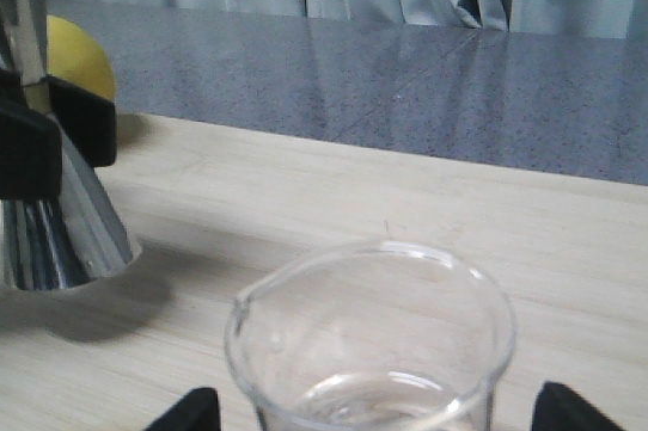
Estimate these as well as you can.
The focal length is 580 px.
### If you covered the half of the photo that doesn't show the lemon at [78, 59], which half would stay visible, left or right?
Left.

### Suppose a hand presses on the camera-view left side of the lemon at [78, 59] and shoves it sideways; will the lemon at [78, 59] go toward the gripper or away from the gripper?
Toward the gripper.

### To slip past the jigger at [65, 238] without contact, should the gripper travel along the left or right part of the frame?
Right.

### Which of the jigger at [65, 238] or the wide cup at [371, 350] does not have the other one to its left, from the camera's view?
The jigger.

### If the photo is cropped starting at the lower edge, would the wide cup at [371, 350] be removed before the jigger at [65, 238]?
Yes.

